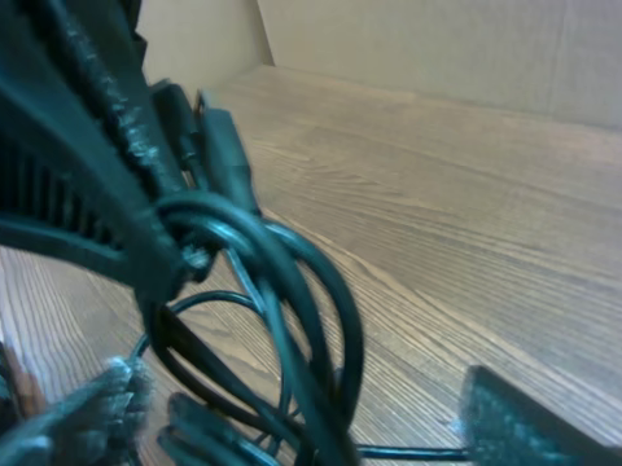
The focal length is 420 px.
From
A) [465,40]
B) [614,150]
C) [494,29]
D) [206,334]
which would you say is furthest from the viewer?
[465,40]

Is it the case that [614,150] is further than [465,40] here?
No

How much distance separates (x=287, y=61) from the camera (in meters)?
1.02

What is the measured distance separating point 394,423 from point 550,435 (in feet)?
1.01

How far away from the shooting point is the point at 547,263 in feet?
1.39

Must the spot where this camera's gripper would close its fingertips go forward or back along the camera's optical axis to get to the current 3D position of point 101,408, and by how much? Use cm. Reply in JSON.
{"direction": "back", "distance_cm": 1.8}

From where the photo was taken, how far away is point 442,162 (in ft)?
1.93

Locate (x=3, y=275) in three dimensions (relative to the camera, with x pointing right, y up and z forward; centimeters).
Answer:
(-47.0, -6.4, 63.8)

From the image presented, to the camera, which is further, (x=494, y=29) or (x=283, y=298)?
(x=494, y=29)

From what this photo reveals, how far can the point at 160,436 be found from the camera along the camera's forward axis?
378mm

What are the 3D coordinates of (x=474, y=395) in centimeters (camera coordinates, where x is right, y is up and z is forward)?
(3.4, -3.4, 8.8)

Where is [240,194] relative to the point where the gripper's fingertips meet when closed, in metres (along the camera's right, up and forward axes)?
(-0.016, 0.043, 0.001)

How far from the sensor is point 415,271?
45.6cm

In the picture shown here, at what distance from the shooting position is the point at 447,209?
0.52m

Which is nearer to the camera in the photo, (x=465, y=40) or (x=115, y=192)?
(x=115, y=192)

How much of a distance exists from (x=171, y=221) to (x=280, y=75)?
973 mm

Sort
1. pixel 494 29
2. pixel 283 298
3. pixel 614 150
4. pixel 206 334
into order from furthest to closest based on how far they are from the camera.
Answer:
pixel 494 29, pixel 614 150, pixel 206 334, pixel 283 298

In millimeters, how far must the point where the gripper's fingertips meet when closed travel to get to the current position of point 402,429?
282

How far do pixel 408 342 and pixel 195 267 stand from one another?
33.4 cm

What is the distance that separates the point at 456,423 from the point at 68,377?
40.2 cm

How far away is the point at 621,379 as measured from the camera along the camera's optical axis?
32.6cm

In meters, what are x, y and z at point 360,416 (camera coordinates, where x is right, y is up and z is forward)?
(0.042, -0.154, 0.353)

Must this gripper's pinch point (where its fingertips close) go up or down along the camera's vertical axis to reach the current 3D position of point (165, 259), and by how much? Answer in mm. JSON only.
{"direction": "up", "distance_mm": 29}

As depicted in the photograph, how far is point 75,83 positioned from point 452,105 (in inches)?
27.20

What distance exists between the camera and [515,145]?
0.58 m

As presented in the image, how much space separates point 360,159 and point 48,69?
1.885 ft

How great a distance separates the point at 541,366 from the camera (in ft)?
1.14
